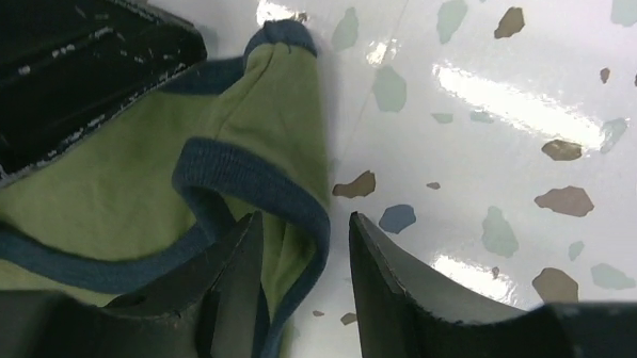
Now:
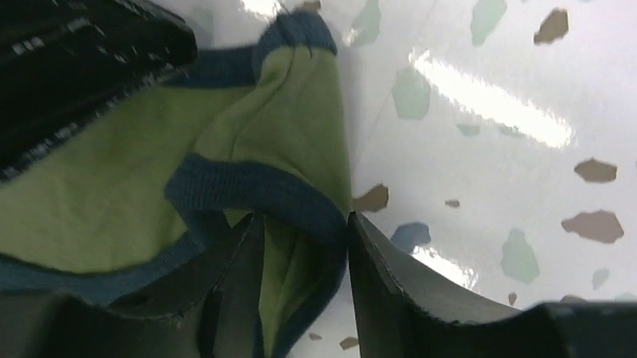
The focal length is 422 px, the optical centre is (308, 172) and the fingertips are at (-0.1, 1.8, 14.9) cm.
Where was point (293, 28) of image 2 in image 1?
[276, 30]
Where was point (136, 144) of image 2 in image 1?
[156, 145]
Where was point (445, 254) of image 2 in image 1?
[430, 233]
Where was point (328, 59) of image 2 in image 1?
[306, 57]
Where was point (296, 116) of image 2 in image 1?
[276, 104]
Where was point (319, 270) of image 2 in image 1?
[307, 247]
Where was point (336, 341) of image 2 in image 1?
[337, 317]
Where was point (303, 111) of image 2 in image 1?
[282, 100]
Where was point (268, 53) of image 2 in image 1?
[253, 49]
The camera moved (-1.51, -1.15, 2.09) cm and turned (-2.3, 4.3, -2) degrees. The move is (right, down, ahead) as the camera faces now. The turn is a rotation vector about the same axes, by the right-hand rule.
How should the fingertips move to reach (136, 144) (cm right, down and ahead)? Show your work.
In image 1: (156, 145)
Lens distortion: small
With the camera's turn undone = (156, 145) rotated by (2.3, -4.3, 2) degrees = (120, 121)
Parallax in y = 121 - 144 = -23 px
Pixels from centre = 121 - 172 = -51 px
Depth = (focal length × move down - pixels from centre × move ahead) / parallax = (422 × (-1.15) - (-51) × 2.09) / (-23) = (-485.3 - (-106.59)) / (-23) = -378.71 / (-23) = 16.5 cm
Right of the camera = (x - centre x) × depth / focal length = (136 - 308) × 16.5 / 422 = -6.7 cm
Down from the camera = (y - centre y) × depth / focal length = (144 - 172) × 16.5 / 422 = -1.1 cm
Offset = (right, down, depth) - fingertips = (-6.7, -1.1, 16.5) - (-0.1, 1.8, 14.9) = (-6.6, -2.9, 1.6) cm
Between the fingers? no
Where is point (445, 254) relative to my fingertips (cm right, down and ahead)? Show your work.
In image 1: (430, 233)
Lens distortion: small
With the camera's turn undone = (430, 233) rotated by (2.3, -4.3, 2) degrees = (394, 218)
Parallax in x = 394 - 445 = -51 px
Pixels from centre = 394 - 308 = 86 px
Depth = (focal length × move right - pixels from centre × move ahead) / parallax = (422 × (-1.51) - 86 × 2.09) / (-51) = (-637.22 - 179.74) / (-51) = -816.96 / (-51) = 16.0 cm
Right of the camera = (x - centre x) × depth / focal length = (445 - 308) × 16.0 / 422 = 5.2 cm
Down from the camera = (y - centre y) × depth / focal length = (254 - 172) × 16.0 / 422 = 3.1 cm
Offset = (right, down, depth) - fingertips = (5.2, 3.1, 16.0) - (-0.1, 1.8, 14.9) = (5.3, 1.3, 1.1) cm
Between the fingers? no
